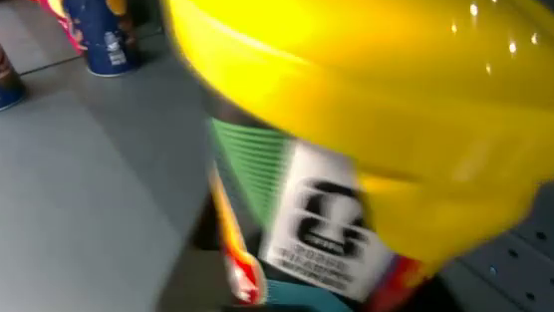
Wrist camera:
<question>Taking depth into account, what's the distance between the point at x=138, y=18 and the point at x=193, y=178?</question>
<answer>Somewhere around 0.308 meters.</answer>
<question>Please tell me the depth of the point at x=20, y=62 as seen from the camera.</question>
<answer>Somewhere near 0.411 meters.</answer>
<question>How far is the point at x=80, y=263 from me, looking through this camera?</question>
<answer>About 0.229 meters.</answer>
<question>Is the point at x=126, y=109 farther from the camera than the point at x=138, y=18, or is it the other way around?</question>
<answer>Looks like the point at x=138, y=18.</answer>
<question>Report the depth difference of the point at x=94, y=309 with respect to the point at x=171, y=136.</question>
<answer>My estimate is -0.124 meters.</answer>
